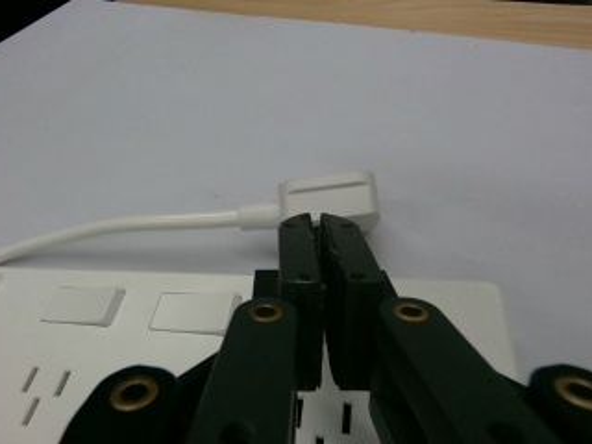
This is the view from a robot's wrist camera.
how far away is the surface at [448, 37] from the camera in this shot 25.6 centimetres
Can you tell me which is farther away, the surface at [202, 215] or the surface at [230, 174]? The surface at [230, 174]
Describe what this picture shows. A dark gripper with its fingers together is in front of a white plug and cable, above a white power strip with switches and sockets on a pale surface.
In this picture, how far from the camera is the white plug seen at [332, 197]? 14.2 centimetres
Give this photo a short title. Robot Gripper at a Power Strip
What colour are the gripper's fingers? Black
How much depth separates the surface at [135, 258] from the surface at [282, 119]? 5.0 centimetres
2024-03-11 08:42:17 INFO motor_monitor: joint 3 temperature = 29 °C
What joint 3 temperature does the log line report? 29 °C
